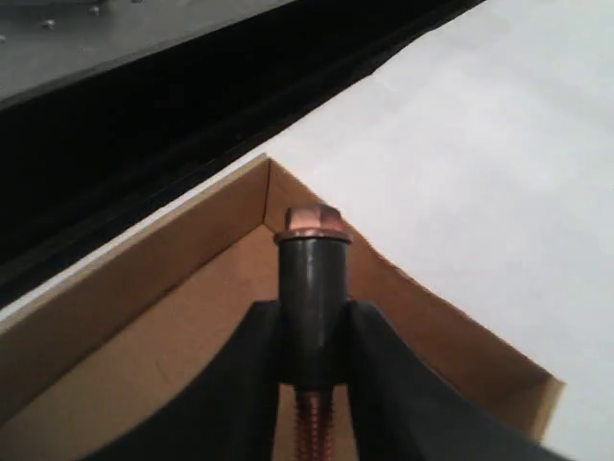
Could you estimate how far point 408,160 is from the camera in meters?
0.291

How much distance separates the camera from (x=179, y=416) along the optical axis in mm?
69

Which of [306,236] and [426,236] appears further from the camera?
[426,236]

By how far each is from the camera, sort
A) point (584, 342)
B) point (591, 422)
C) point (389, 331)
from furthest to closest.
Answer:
point (584, 342)
point (591, 422)
point (389, 331)

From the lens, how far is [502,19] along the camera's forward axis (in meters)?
0.422

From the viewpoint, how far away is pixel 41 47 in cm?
20.4

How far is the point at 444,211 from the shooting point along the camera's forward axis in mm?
271

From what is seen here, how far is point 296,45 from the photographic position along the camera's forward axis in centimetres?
31.3

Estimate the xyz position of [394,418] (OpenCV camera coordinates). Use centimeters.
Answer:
(1.3, 3.0, 6.9)

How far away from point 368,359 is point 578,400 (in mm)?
181

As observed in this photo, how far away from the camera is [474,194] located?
11.20 inches

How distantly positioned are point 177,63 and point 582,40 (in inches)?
14.63

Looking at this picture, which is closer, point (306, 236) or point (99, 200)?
point (306, 236)

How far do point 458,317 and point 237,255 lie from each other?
0.338 feet

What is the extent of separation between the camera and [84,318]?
0.167 metres

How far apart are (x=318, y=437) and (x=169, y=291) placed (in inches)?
4.77

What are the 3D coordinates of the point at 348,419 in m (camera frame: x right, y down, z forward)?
(0.016, 0.084, 0.190)

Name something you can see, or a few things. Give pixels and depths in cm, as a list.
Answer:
- copper-coloured bolt (312, 224): 11.5 cm
- black sleeve (312, 264): 11.1 cm
- cardboard box (174, 254): 18.8 cm
